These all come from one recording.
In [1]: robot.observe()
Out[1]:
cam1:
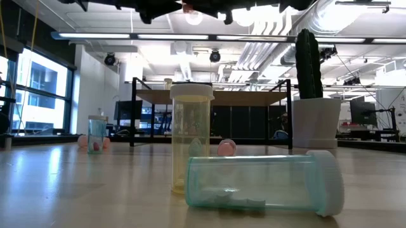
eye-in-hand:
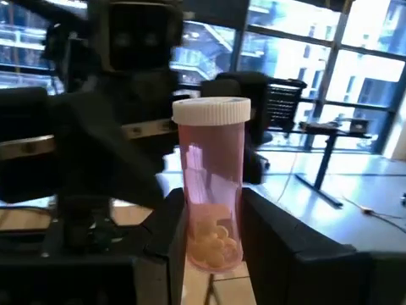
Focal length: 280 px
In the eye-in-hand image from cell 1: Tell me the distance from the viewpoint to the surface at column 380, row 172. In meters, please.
4.19m

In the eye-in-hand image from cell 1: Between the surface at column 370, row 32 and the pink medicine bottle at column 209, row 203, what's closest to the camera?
The pink medicine bottle at column 209, row 203

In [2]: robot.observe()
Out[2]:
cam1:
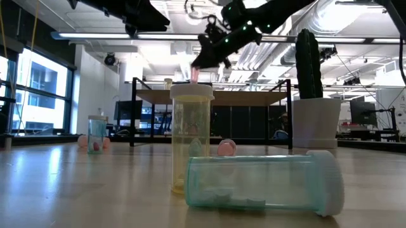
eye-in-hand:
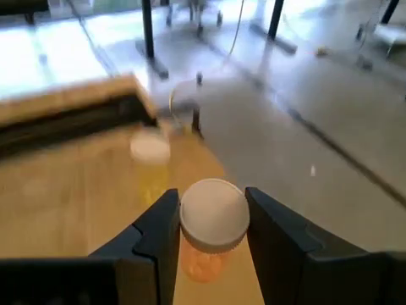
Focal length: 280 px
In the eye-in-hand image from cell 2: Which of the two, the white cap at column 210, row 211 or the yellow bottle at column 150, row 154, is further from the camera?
The yellow bottle

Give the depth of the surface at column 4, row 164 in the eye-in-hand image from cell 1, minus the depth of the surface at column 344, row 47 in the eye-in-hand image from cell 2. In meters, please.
-2.82m

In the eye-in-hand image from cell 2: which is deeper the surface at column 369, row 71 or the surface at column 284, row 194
The surface at column 369, row 71

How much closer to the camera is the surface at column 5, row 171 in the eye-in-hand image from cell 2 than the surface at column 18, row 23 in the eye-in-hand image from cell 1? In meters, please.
2.38m

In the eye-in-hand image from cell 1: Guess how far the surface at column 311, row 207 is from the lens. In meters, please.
2.81m

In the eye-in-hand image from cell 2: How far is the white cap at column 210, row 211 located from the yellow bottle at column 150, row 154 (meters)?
0.10m

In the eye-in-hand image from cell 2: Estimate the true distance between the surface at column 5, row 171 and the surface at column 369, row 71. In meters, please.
2.96m

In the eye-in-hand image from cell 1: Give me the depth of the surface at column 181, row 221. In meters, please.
0.08m

